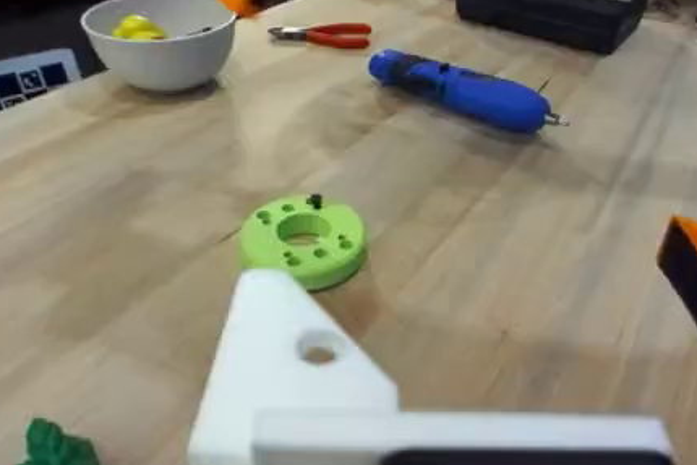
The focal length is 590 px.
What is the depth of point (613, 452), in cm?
10.4
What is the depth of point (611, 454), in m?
0.104
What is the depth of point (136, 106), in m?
0.601
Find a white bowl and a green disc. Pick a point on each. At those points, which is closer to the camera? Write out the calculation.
White bowl: pixel (167, 65), depth ≈ 57.4 cm
Green disc: pixel (302, 235), depth ≈ 43.9 cm
Comparison: 43.9 < 57.4
Closer: green disc
